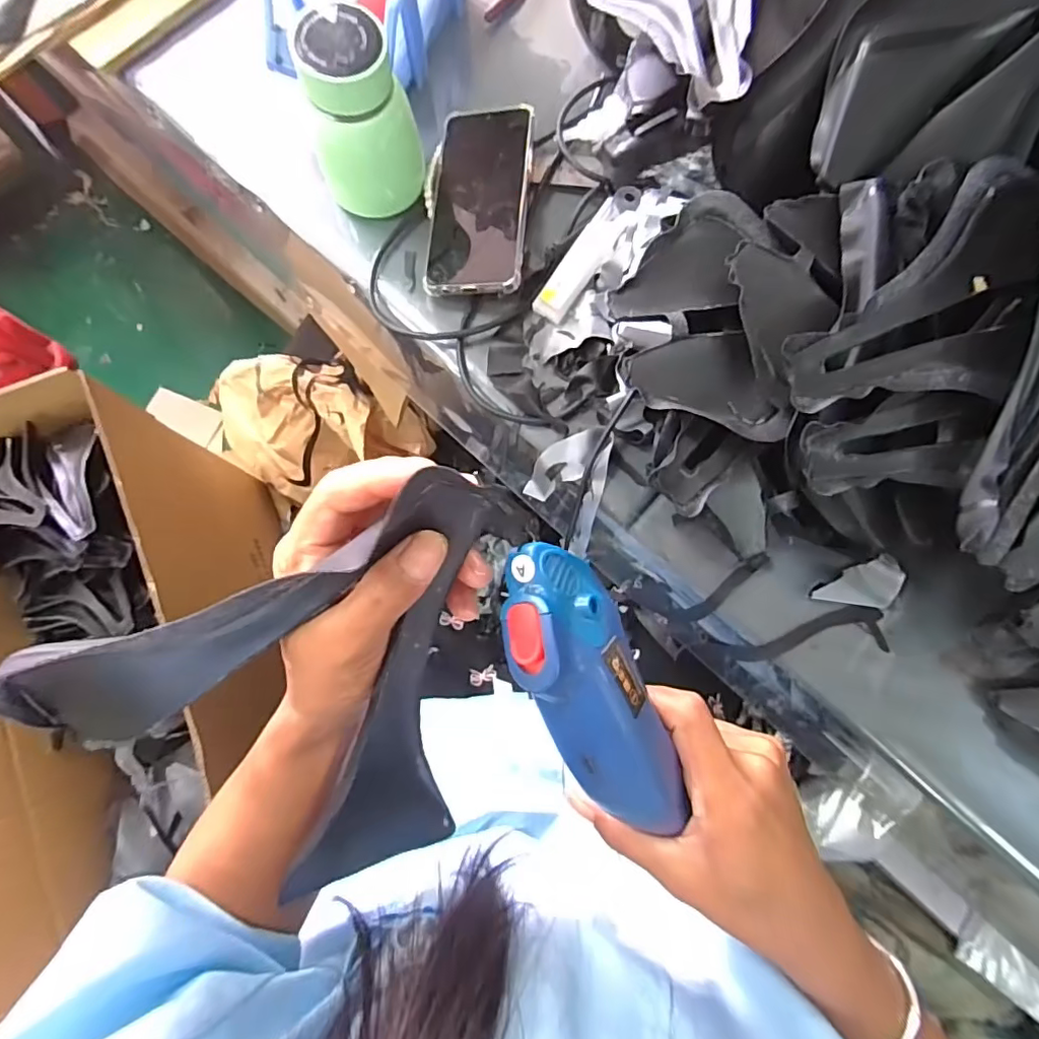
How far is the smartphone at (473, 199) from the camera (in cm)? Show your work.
Opposite edges: (487, 110), (473, 295)
Real span across the view ≈ 14.7 cm
Apparent span = √((487 - 473)² + (295 - 110)²) = 186 px
Focal length ≈ 570 px
Distance from the camera = focal length × real span / apparent span = 570 × 14.7 / 186 = 45.0 cm
